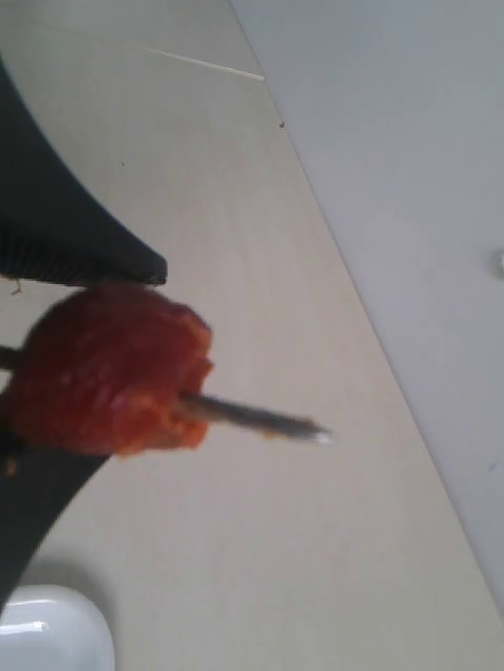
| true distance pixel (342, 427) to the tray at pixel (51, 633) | 0.20 metres. |
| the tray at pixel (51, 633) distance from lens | 0.22 metres. |
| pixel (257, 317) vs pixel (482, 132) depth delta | 0.07 metres. |
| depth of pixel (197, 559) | 0.26 metres. |
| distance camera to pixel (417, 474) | 0.35 metres. |
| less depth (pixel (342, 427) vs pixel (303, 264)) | Pixel (342, 427). |
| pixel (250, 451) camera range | 0.32 metres. |
